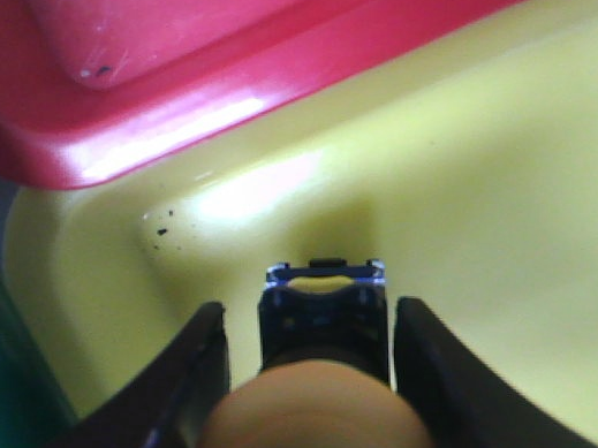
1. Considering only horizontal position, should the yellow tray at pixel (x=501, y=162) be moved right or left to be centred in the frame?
Left
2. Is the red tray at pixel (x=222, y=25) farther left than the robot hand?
Yes
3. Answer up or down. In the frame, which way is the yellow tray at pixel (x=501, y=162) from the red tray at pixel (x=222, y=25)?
Down
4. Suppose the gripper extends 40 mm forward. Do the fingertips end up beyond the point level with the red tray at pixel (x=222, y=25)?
No
